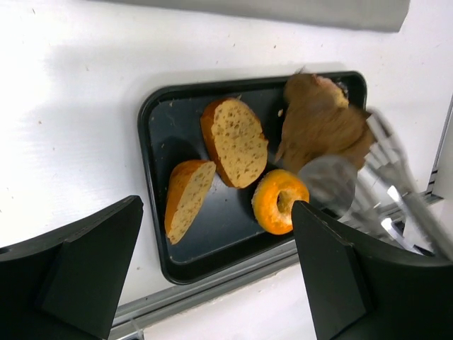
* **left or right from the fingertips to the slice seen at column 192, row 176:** left
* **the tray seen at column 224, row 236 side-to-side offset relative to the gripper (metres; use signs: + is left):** -0.002
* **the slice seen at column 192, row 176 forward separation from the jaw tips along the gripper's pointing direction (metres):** 0.092
